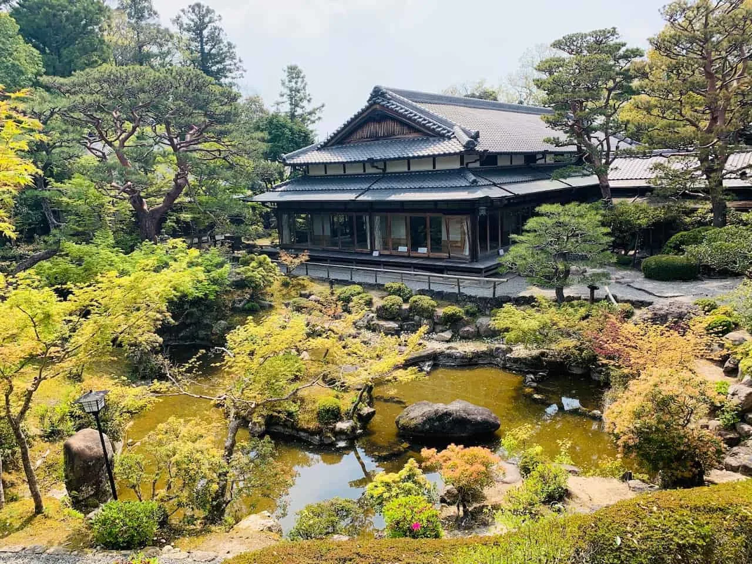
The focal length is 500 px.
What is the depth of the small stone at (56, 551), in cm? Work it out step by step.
Edges: (46, 551), (70, 551)
Real span: about 35.4 cm
Apparent span = 70 - 46 = 24 px
Depth = focal length * real span / apparent span = 500 * 35.4 / 24 = 737.5 cm
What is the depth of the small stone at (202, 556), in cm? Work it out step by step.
Edges: (191, 556), (217, 558)
Real span: about 37.7 cm
Apparent span = sqrt((217 - 191)^2 + (558 - 556)^2) = 26 px
Depth = focal length * real span / apparent span = 500 * 37.7 / 26 = 725.0 cm
